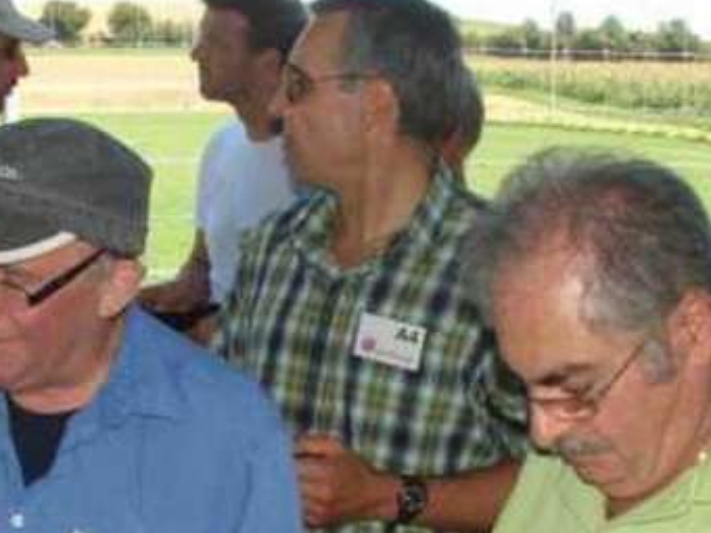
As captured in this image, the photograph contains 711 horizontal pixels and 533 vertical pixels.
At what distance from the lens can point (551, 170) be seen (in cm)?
199

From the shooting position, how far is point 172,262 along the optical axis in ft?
56.5

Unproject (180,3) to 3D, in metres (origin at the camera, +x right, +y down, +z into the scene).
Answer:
(-1.21, -1.82, 12.75)

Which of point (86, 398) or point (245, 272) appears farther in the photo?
point (245, 272)

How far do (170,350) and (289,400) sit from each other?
786 millimetres

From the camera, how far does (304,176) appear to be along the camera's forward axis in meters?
3.05

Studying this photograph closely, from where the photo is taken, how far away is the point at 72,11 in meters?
13.1

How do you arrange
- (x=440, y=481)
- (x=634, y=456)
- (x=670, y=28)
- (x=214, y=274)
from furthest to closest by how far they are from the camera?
(x=670, y=28), (x=214, y=274), (x=440, y=481), (x=634, y=456)

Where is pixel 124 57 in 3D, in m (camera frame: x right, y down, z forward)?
(-1.98, -1.79, 15.74)

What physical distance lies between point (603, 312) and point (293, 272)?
129 cm

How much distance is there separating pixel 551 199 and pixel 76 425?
0.64 meters

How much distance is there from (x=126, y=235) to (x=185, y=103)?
675 inches

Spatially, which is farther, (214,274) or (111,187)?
(214,274)

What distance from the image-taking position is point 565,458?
6.64 ft

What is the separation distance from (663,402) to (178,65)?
19.2m

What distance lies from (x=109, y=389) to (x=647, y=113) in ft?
40.6

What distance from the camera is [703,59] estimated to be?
40.4 feet

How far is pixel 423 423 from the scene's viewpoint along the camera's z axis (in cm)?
293

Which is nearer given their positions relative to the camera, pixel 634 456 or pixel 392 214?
pixel 634 456

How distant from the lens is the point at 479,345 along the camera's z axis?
9.58 feet

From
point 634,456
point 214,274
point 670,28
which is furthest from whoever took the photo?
point 670,28

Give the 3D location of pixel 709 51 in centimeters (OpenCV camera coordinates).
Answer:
(227, -138, 1198)

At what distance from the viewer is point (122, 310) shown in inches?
88.2
